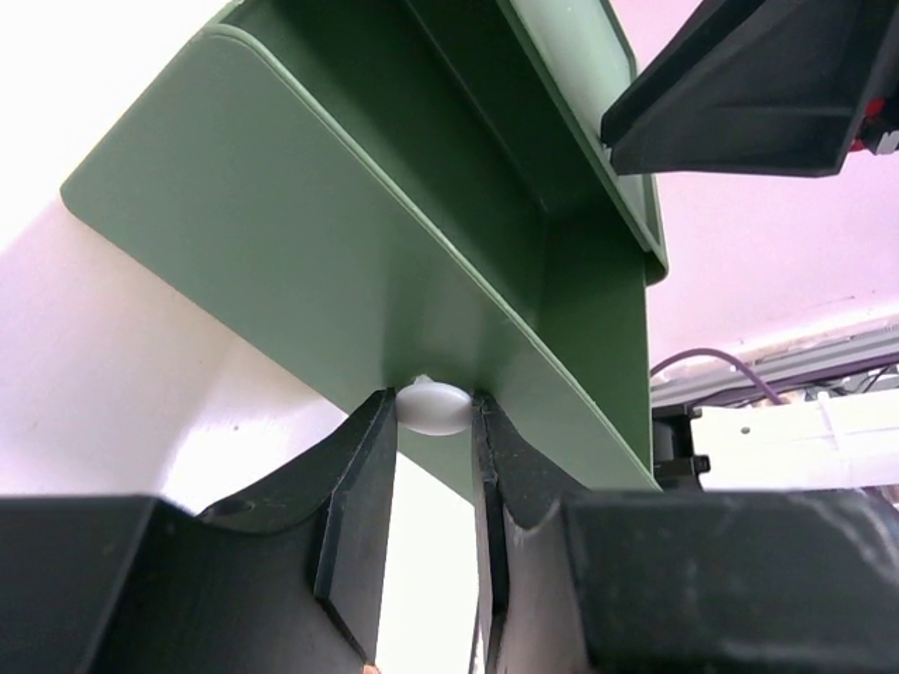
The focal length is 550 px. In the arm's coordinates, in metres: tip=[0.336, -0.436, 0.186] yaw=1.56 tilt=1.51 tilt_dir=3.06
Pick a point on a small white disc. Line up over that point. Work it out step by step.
Small white disc: at (431, 407)
Where the gripper would land: (429, 406)
Offset right in the image ≈ -0.006 m
Offset up in the image ≈ -0.005 m
Image right, in the arm's axes = (cos(yaw), sin(yaw)) = (cos(1.56), sin(1.56)) = (0.011, 1.000)
Image up, in the arm's axes = (-sin(yaw), cos(yaw)) = (-1.000, 0.011)
Move = offset right × image right + offset up × image up = -0.006 × (0.011, 1.000) + (-0.005) × (-1.000, 0.011) = (0.005, -0.006) m
Goal = tip + move = (0.336, -0.436) + (0.005, -0.006) = (0.341, -0.442) m
Length of the move = √(0.005² + (-0.006)²) = 0.008 m
Lined up before moving (within 0.02 m)? 0.008 < 0.02, so yes
